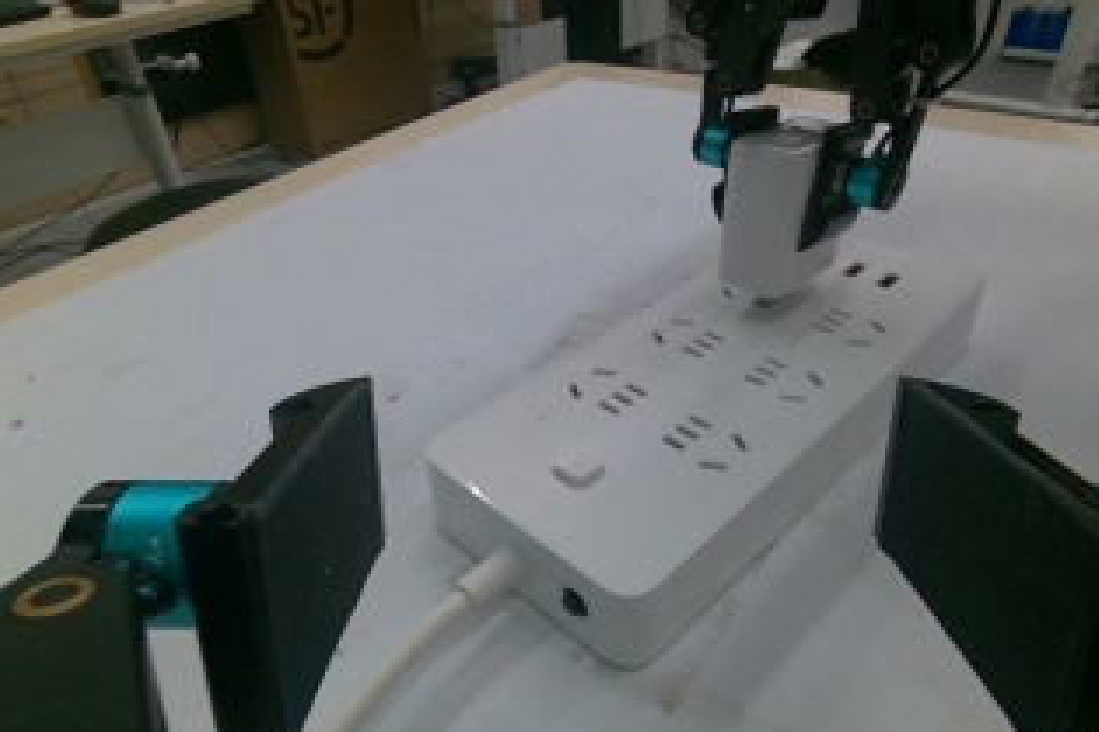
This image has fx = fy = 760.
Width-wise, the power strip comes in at 0.1 meters.
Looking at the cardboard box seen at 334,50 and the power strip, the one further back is the cardboard box.
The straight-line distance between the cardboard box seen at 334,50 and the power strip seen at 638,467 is 2.6 meters.
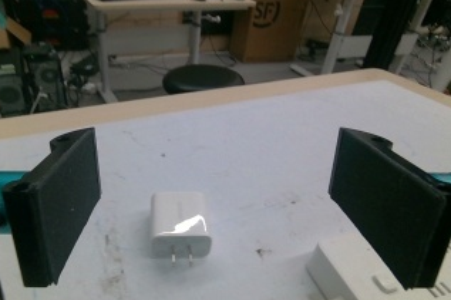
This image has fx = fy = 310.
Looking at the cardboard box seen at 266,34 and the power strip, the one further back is the cardboard box.
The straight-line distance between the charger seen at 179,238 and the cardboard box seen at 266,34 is 2.6 meters.
